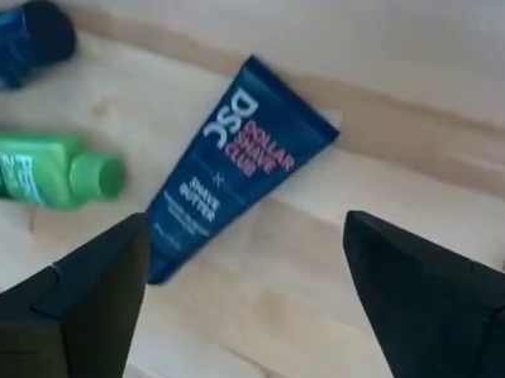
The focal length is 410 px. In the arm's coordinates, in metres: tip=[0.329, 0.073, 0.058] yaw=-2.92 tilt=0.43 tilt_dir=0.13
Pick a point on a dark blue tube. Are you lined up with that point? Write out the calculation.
Dark blue tube: pixel (238, 167)
Going straight down, the gripper lands at: (312, 165)
Offset right in the image ≈ -0.027 m
Offset up in the image ≈ 0.000 m
Image right, in the arm's axes = (cos(yaw), sin(yaw)) = (cos(-2.92), sin(-2.92)) = (-0.976, -0.220)
Image up, in the arm's axes = (-sin(yaw), cos(yaw)) = (0.220, -0.976)
Move = offset right × image right + offset up × image up = -0.027 × (-0.976, -0.220) + 0.000 × (0.220, -0.976) = (0.026, 0.006) m
Target = tip + move = (0.329, 0.073) + (0.026, 0.006) = (0.355, 0.079) m
Distance to move = √(0.026² + 0.006²) = 0.027 m
Lined up (within 0.02 m)? 0.027 ≥ 0.02, so no
